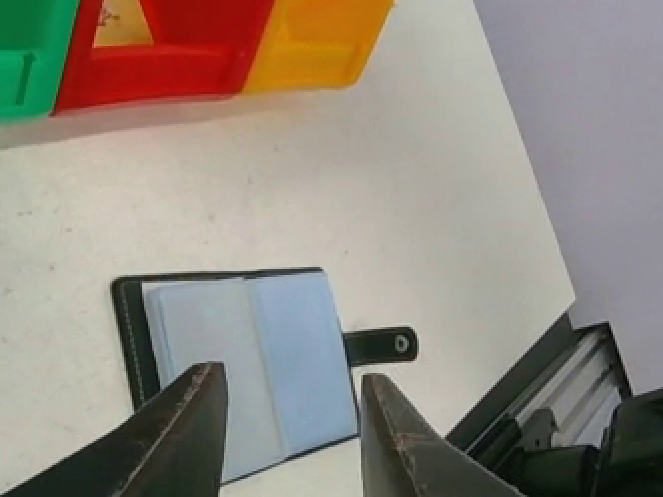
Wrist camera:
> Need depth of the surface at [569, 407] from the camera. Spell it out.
seven hundred thirty-eight millimetres
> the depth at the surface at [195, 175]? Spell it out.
four hundred fifteen millimetres
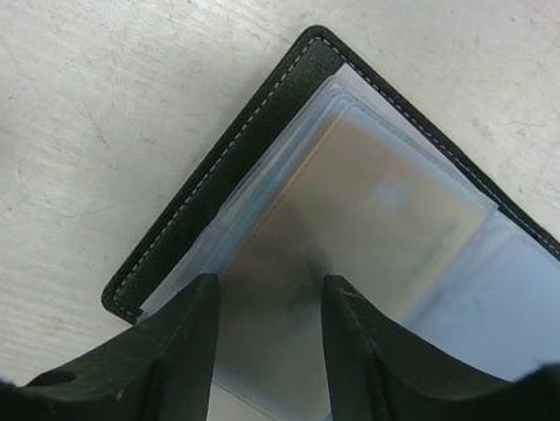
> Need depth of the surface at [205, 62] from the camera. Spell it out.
one hundred forty millimetres
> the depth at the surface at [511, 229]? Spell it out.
one hundred sixty millimetres
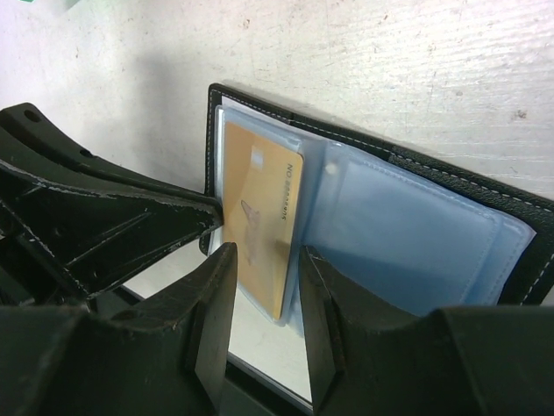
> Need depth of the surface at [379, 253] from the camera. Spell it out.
one hundred twenty-nine millimetres
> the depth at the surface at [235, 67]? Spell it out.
one hundred sixty-six millimetres
